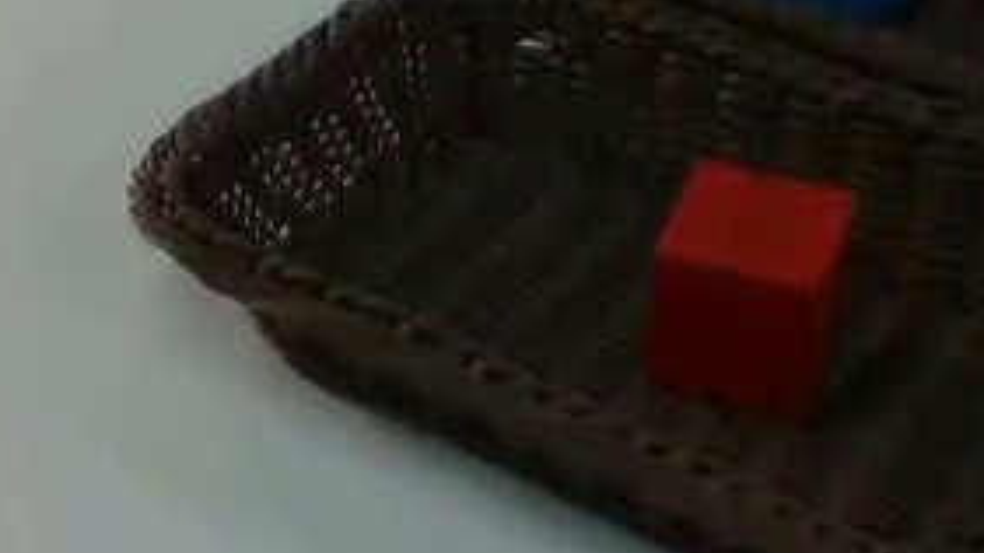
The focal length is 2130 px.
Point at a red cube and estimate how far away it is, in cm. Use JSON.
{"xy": [751, 253], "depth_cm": 59.3}
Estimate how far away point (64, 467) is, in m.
0.614
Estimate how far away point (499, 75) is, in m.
0.717
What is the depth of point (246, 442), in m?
0.623
